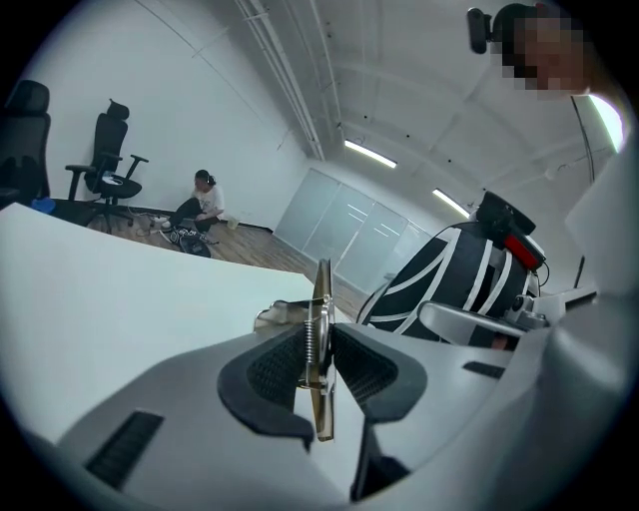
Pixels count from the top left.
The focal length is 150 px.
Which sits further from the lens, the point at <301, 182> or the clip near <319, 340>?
point at <301, 182>
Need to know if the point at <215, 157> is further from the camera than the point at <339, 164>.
Nope.
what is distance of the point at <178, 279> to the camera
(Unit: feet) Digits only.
0.7
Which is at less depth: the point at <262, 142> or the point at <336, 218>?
point at <262, 142>
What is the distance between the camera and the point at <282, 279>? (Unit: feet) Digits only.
1.6
